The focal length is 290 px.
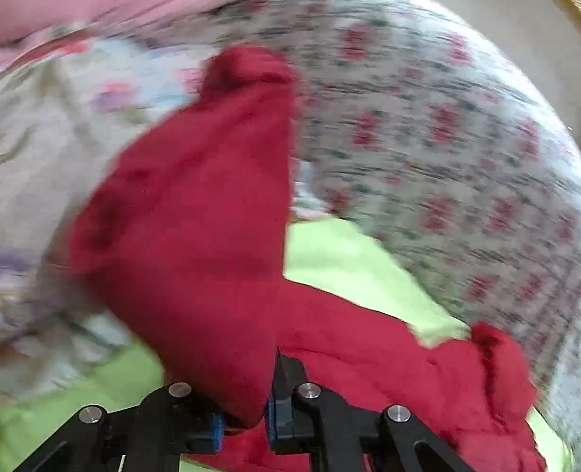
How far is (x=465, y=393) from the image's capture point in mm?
270

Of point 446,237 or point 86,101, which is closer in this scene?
point 86,101

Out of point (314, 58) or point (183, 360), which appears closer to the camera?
point (183, 360)

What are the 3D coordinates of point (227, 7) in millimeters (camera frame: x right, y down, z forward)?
(-65, -295, 286)

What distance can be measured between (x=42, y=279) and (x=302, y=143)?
13.02 inches

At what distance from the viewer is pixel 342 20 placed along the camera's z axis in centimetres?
28.6

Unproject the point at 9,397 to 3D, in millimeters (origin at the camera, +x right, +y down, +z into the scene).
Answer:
(-171, 99, 97)

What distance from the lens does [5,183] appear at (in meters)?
0.103

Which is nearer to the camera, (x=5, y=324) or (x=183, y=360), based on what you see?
(x=183, y=360)

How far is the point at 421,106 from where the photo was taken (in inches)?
12.01

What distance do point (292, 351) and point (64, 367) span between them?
0.168 metres

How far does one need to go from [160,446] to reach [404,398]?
23.5cm

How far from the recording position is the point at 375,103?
1.053 ft

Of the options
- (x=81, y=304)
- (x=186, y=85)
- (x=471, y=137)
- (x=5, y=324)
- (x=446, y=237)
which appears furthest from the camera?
(x=446, y=237)

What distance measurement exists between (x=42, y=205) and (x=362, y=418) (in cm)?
18.6

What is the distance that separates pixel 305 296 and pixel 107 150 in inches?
7.67

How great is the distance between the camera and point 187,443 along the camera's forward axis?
5.6 cm

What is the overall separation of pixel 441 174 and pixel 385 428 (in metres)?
0.337

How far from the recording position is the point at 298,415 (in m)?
0.069

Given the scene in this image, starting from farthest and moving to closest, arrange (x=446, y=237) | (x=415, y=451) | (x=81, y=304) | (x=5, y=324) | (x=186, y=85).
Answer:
(x=446, y=237)
(x=186, y=85)
(x=81, y=304)
(x=5, y=324)
(x=415, y=451)

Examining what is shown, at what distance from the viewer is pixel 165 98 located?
20.3 cm

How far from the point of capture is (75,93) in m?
0.131

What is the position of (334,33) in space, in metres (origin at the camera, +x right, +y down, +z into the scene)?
(0.063, -0.247, 0.297)
